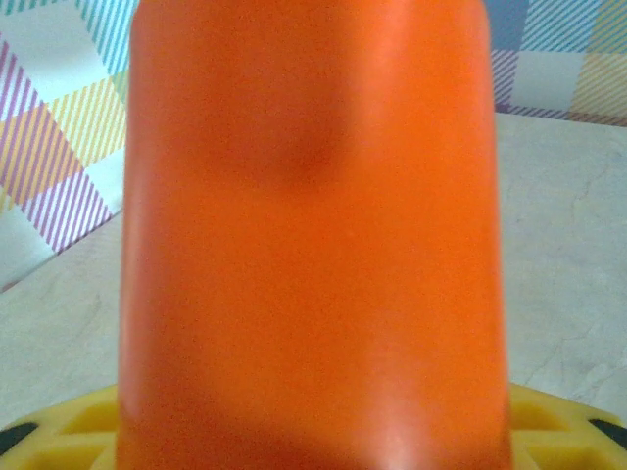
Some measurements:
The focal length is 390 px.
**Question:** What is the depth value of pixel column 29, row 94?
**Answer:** 43.0cm

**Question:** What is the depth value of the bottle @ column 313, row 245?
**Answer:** 4.9cm

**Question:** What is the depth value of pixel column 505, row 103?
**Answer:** 65.9cm

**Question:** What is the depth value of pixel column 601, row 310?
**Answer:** 32.3cm

